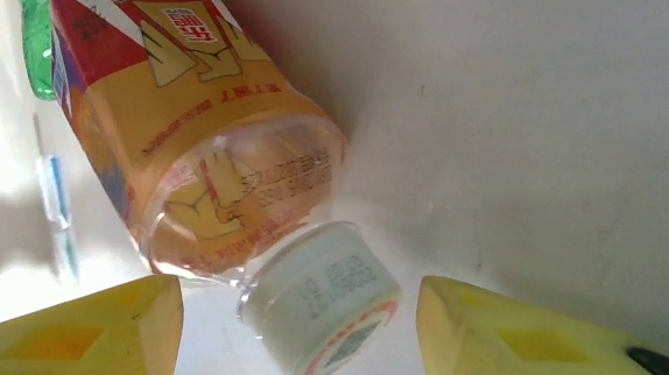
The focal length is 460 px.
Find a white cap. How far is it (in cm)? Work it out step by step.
Position in the image: (321, 299)
Edge pixels: (266, 345), (374, 257)
Apparent size = sqrt((374 - 266)**2 + (345 - 257)**2) = 139 px
Physical size ~ 2.6 cm
Depth = focal length * physical size / apparent size = 460 * 2.6 / 139 = 8.6 cm
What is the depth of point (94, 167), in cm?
12.1
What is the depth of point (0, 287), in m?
0.71
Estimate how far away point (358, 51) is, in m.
0.12
